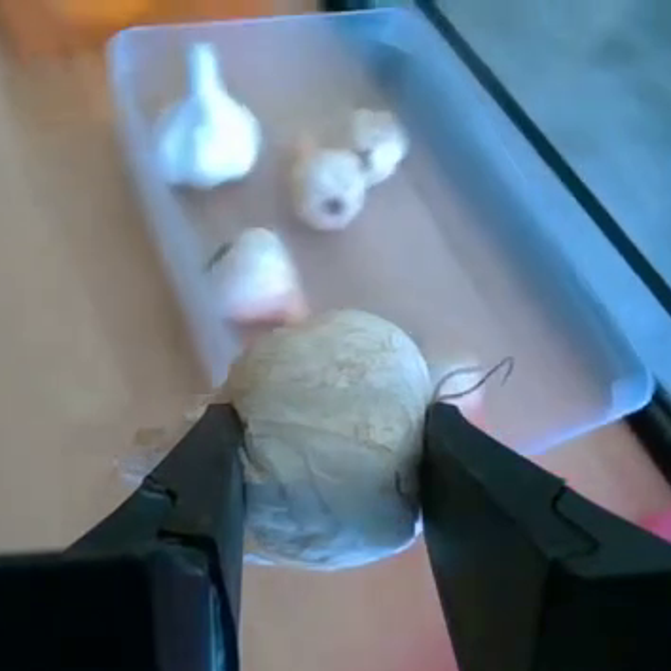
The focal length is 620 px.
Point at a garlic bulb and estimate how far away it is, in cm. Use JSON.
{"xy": [207, 133], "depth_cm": 31.7}
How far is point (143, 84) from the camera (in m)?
0.319
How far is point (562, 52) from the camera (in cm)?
192.4
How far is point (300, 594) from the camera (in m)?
0.268
